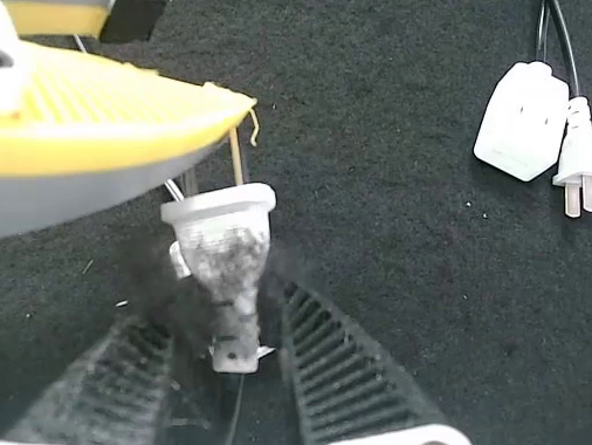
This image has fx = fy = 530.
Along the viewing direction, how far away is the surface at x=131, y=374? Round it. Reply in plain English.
The range from the camera to the surface at x=131, y=374 is 9 centimeters.

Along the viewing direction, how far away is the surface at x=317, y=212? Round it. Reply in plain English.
The range from the camera to the surface at x=317, y=212 is 22 centimeters.

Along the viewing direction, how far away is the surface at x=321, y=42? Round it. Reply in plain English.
The range from the camera to the surface at x=321, y=42 is 25 centimeters.

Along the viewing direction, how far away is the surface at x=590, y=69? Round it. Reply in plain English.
The range from the camera to the surface at x=590, y=69 is 28 centimeters.

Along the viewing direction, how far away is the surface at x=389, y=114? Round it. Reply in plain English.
The range from the camera to the surface at x=389, y=114 is 25 centimeters.

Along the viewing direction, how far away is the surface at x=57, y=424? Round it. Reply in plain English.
The range from the camera to the surface at x=57, y=424 is 8 centimeters.

